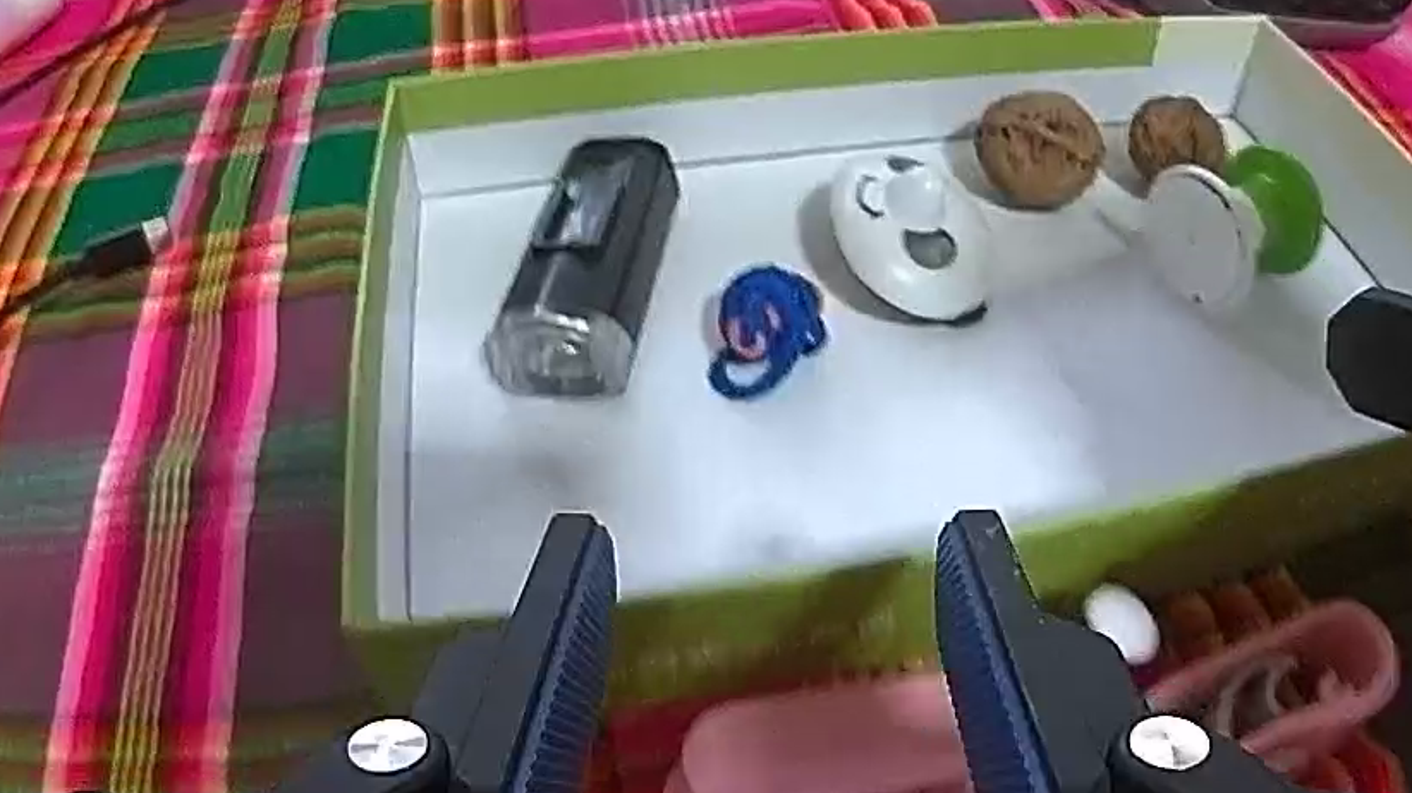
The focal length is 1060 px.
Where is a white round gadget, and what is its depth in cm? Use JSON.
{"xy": [911, 232], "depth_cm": 22.3}
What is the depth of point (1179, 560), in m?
0.165
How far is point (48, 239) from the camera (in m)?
0.242
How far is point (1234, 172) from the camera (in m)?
0.232
